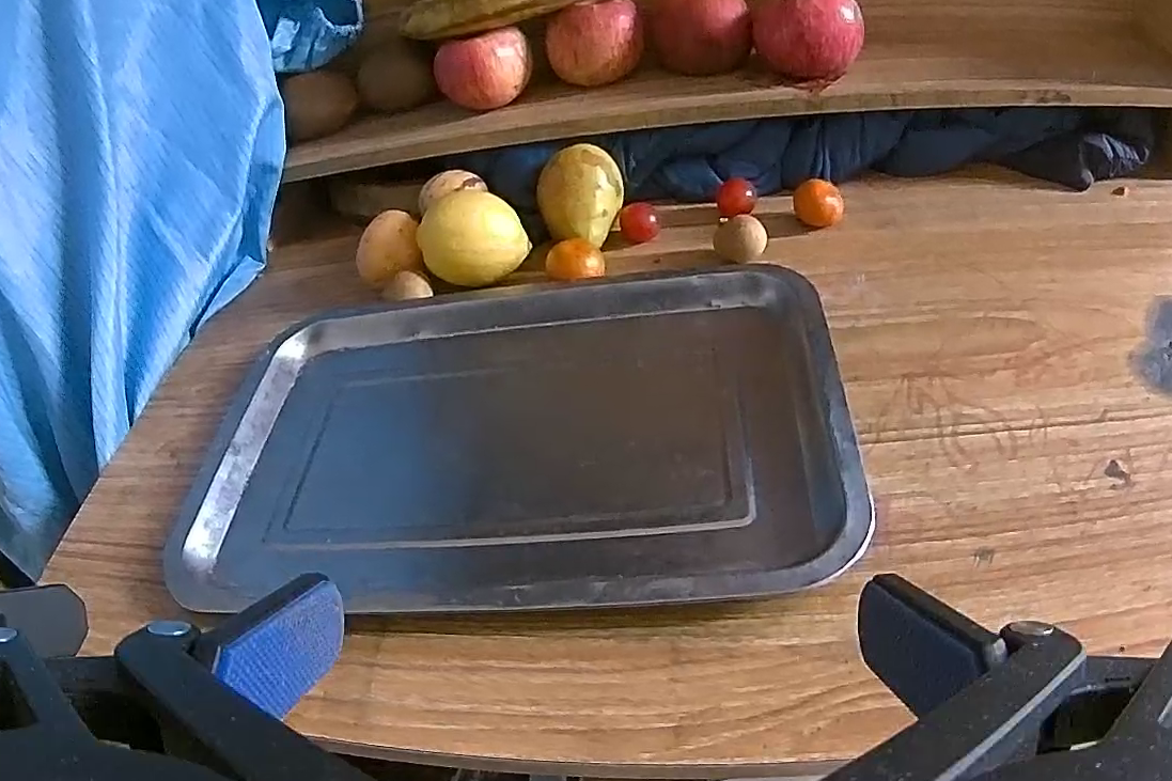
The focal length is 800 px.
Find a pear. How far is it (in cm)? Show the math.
Position in the image: (581, 193)
Endpoints: (536, 186), (623, 202)
Size in the image = √((623 − 536)² + (202 − 186)²) = 88 px
Real size ≈ 5.4 cm
Distance = focal length × real size ÷ size in the image = 800 × 5.4 ÷ 88 = 49.1 cm
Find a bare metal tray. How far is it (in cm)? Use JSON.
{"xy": [250, 444], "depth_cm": 39.3}
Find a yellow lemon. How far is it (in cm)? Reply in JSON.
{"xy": [471, 238], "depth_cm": 44.5}
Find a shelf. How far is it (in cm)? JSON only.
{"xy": [966, 81], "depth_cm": 44.1}
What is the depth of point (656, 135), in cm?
49.1
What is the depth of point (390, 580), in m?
0.32
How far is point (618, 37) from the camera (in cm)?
48.1
